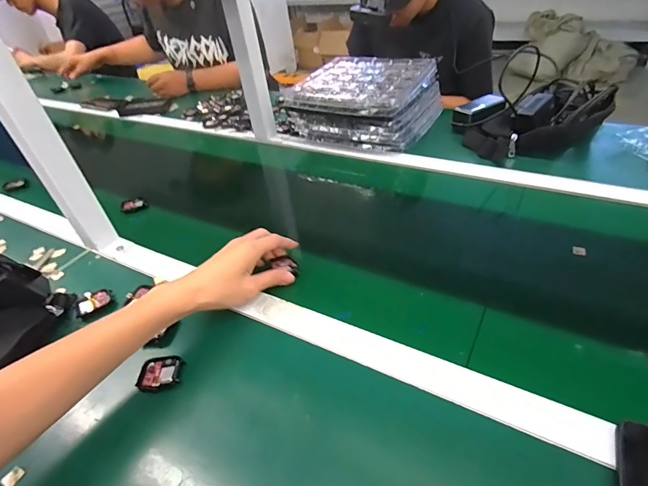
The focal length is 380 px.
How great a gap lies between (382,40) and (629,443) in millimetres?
1145

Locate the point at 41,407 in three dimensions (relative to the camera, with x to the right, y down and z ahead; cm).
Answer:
(-24.4, 14.3, 34.3)

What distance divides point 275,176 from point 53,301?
0.554 metres

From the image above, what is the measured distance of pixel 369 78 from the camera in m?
0.864

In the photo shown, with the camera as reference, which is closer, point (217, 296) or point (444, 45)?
point (217, 296)

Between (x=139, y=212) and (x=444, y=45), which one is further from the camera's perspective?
(x=444, y=45)

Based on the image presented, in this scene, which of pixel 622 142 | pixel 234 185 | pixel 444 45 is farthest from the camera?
pixel 234 185

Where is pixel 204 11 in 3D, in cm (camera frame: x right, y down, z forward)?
(-37.0, -72.6, 120.5)

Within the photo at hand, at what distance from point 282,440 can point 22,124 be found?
51.6cm

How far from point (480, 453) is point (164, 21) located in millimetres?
1507

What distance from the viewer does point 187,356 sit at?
18.52 inches

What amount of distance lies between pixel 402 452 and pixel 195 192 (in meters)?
1.501

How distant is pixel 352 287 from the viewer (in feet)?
3.487

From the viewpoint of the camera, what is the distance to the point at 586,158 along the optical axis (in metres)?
0.791

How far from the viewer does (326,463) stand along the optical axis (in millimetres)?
336

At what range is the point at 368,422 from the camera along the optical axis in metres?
0.359

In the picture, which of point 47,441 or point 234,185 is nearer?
point 47,441

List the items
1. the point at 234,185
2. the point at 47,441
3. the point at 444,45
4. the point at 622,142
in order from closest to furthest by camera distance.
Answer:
the point at 47,441, the point at 622,142, the point at 444,45, the point at 234,185

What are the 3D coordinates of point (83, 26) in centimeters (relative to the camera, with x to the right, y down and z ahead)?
(-106.5, -96.4, 174.8)

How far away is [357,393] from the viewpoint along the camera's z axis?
381 mm

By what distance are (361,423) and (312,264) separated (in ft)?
2.528

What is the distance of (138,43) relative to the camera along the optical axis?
1.631m

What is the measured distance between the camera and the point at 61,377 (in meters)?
0.351
